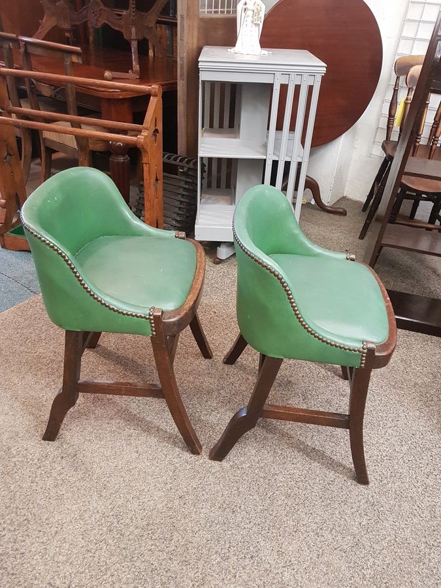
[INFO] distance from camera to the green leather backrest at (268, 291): 1.46 m
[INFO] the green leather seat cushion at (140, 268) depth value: 1.66 m
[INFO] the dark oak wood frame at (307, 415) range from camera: 1.65 m
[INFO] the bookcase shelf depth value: 2.56 m
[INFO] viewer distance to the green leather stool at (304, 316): 1.47 m
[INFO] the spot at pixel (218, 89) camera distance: 2.69 m
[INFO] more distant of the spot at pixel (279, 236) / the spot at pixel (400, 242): The spot at pixel (400, 242)
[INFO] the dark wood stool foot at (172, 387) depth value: 1.64 m
